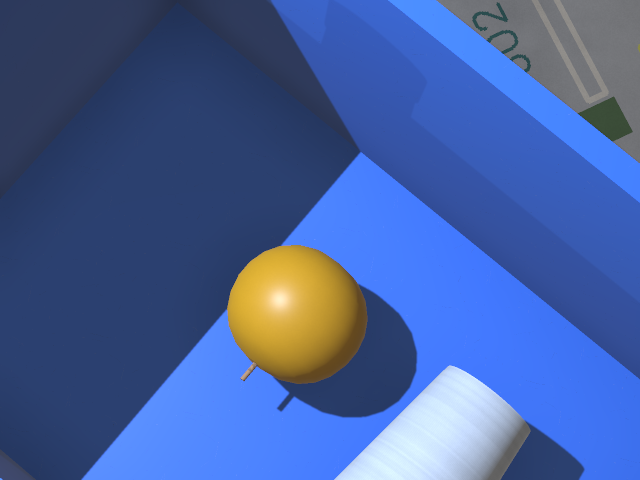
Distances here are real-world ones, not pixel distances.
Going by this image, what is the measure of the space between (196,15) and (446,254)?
18.2 centimetres

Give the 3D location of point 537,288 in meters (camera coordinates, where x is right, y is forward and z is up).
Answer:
(0.111, 0.826, -0.025)

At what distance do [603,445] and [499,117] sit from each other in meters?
0.240

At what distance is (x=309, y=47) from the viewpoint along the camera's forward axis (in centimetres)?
75.9

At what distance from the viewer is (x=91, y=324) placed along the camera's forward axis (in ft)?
2.693

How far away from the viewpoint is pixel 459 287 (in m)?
0.836

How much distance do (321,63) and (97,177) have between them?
14.4 cm

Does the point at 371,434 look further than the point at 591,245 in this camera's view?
Yes

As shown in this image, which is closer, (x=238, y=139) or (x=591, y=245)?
(x=591, y=245)

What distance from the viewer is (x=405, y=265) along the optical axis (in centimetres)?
83.7

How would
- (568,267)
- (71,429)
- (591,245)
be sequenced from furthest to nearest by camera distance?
(71,429) > (568,267) > (591,245)

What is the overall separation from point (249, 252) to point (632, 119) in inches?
8.55

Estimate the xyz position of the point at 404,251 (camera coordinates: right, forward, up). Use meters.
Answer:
(0.044, 0.838, -0.006)

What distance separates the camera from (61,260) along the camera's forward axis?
826 mm

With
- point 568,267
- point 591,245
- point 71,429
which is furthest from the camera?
point 71,429

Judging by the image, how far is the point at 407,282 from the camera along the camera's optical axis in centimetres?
83.5

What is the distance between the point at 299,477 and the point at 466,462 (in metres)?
0.099

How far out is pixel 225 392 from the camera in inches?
32.23

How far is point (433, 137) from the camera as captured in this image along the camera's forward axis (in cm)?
74.0

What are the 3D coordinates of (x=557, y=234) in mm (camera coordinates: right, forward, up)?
(107, 730, 2)

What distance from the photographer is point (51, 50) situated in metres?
0.730

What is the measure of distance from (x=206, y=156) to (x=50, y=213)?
8.5 centimetres

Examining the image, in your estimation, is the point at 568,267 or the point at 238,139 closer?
the point at 568,267
